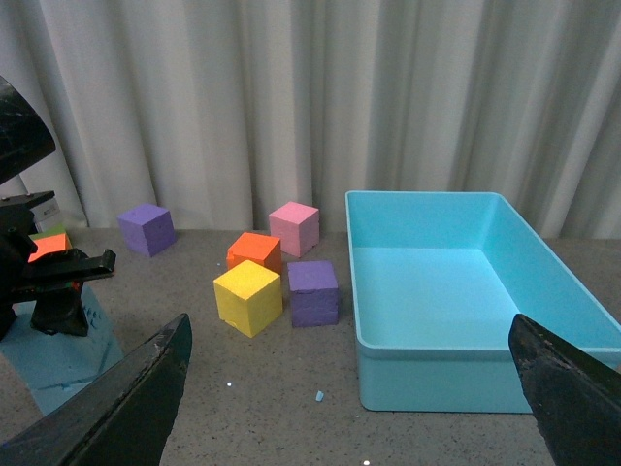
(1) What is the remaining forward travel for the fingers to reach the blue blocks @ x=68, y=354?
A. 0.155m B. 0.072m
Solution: A
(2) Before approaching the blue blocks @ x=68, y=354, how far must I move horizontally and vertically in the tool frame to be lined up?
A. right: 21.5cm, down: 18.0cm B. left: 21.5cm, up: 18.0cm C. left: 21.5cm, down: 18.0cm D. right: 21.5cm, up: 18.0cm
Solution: C
